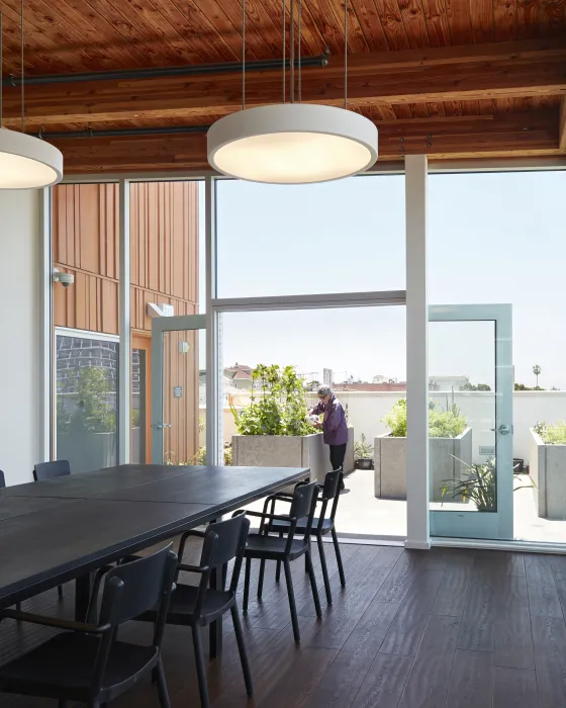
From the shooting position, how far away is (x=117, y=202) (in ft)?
25.4

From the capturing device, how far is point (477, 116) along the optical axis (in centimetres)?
660

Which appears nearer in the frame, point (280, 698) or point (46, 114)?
point (280, 698)

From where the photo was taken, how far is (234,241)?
745cm

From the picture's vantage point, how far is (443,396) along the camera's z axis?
7.00 metres

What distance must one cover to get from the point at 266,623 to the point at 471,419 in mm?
3139

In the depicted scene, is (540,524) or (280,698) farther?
(540,524)

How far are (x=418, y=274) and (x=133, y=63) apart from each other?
292 centimetres

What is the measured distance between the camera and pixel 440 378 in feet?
23.0

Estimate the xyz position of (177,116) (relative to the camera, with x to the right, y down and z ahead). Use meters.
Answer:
(-0.88, -1.98, 6.51)

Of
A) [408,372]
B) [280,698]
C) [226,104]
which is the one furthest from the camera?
[408,372]

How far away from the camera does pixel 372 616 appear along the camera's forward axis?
4.68 metres

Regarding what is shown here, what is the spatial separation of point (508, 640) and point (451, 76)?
145 inches

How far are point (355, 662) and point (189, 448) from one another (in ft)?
13.1

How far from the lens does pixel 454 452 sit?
6.95 meters

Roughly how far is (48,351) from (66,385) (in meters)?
0.38

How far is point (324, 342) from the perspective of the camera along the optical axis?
738cm

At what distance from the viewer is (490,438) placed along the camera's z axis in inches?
270

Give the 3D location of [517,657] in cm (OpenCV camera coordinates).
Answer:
(121, 156, 401)

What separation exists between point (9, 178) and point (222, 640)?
2761 mm

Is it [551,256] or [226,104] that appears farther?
[551,256]

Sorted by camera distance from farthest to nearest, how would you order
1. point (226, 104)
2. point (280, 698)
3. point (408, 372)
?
point (408, 372) → point (226, 104) → point (280, 698)

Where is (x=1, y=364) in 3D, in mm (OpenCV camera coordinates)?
(-2549, 96, 7062)
